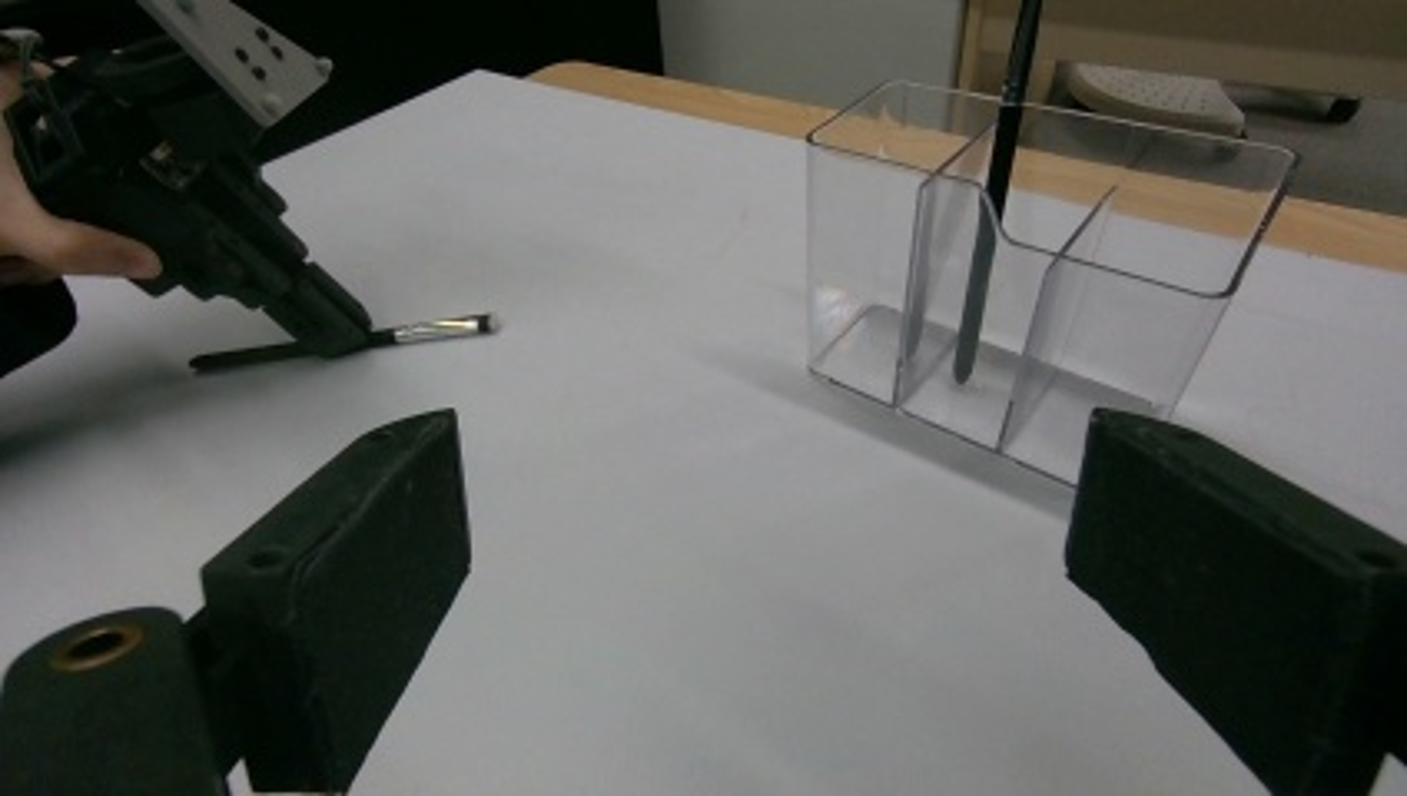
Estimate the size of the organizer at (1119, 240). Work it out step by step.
Physical size ≈ 12.3 cm
Edge pixels: (811, 251), (1216, 322)
Apparent size = sqrt((1216 - 811)^2 + (322 - 251)^2) = 411 px
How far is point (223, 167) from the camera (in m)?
0.30
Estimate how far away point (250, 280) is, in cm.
29.5
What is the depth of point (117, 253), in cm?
25.8
